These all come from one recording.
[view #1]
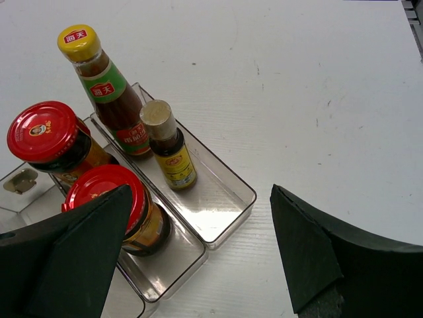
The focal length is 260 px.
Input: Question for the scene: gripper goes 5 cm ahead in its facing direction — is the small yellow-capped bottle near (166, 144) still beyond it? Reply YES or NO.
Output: YES
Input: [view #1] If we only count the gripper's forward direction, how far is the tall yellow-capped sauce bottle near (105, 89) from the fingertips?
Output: 13.1 cm
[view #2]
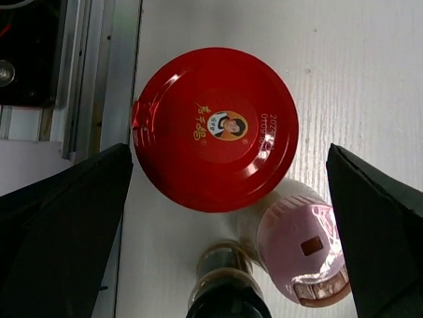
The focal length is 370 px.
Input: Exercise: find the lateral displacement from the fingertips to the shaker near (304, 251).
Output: 3.4 cm right
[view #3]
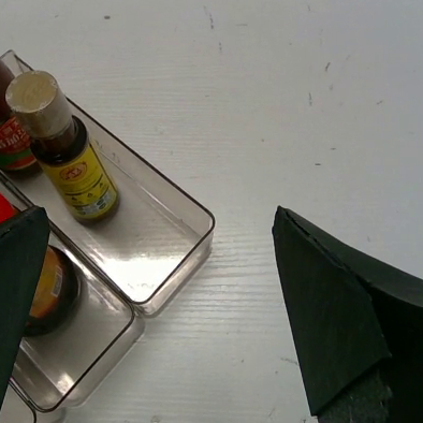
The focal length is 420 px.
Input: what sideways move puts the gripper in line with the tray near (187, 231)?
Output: 1.4 cm right
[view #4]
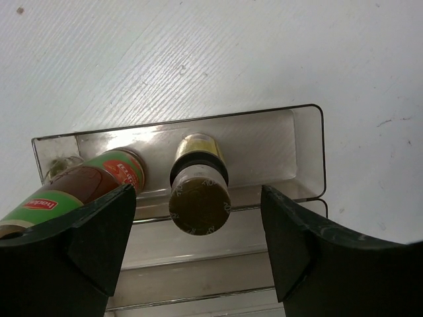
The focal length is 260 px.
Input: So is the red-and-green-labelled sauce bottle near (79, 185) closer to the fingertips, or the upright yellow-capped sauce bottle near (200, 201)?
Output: the upright yellow-capped sauce bottle
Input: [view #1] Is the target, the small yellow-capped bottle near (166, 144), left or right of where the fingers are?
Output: left
